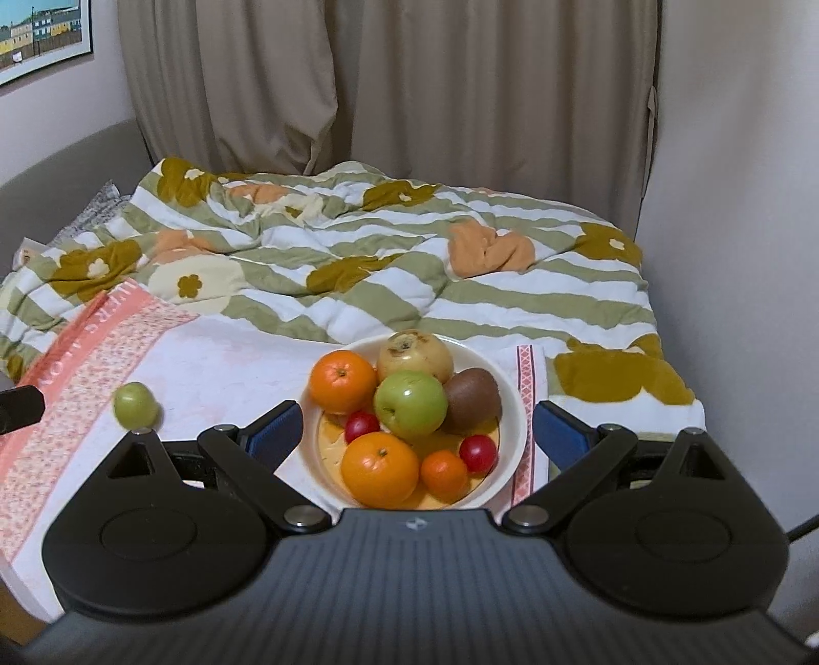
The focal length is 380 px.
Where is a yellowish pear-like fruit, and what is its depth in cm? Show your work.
Position in the image: (416, 355)
Opposite edges: (378, 355), (452, 358)
Size in the image = √((452 − 378)² + (358 − 355)²) = 74 px
Real size ≈ 6.5 cm
Depth = focal length × real size ÷ size in the image = 380 × 6.5 ÷ 74 = 33.4 cm
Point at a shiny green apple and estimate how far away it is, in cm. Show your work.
Position in the image: (410, 403)
Opposite edges: (380, 383), (441, 423)
Size in the image = √((441 − 380)² + (423 − 383)²) = 73 px
Real size ≈ 5.5 cm
Depth = focal length × real size ÷ size in the image = 380 × 5.5 ÷ 73 = 28.6 cm
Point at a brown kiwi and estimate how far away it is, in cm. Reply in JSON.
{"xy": [471, 398], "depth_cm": 30.8}
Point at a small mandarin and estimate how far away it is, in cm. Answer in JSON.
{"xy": [444, 474], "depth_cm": 26.6}
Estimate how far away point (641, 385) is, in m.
0.463
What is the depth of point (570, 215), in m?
1.100
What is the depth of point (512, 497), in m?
0.280
